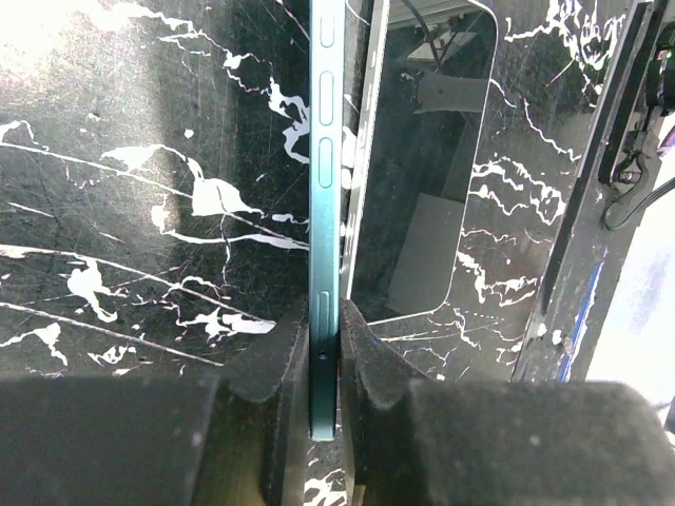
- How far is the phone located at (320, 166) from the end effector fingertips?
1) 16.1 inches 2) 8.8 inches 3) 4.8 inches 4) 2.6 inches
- 4) 2.6 inches
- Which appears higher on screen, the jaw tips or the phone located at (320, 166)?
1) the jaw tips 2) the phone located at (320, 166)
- 2) the phone located at (320, 166)
